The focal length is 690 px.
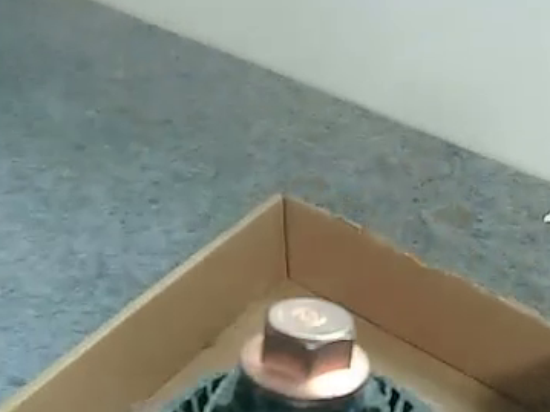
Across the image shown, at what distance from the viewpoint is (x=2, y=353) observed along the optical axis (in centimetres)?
30.6

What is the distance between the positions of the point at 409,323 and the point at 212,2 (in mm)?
307

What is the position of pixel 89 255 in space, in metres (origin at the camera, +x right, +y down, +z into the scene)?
(-0.092, 0.025, 0.354)

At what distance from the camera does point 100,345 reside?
0.818 feet

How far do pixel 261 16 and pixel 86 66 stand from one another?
127mm

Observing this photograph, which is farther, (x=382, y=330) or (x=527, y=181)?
(x=527, y=181)

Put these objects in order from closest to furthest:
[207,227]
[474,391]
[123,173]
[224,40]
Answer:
[474,391] < [207,227] < [123,173] < [224,40]

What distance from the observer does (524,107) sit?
390mm

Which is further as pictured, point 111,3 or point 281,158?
point 111,3

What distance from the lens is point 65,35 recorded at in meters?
0.542

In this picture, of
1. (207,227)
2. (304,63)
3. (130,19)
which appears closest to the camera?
(207,227)

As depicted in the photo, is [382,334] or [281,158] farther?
[281,158]

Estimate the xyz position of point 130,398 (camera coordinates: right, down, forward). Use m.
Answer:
(-0.057, 0.077, 0.276)

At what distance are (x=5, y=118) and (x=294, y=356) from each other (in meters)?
0.395

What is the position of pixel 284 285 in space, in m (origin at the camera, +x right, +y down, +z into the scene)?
(0.004, 0.039, 0.334)

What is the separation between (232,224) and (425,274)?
0.414ft

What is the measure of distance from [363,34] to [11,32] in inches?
10.75

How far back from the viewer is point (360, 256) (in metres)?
0.300

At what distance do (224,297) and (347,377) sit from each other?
20.3 centimetres

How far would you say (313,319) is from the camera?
108 millimetres

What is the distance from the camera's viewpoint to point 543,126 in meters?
0.388

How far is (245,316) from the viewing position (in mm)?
319

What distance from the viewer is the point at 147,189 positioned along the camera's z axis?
0.395m
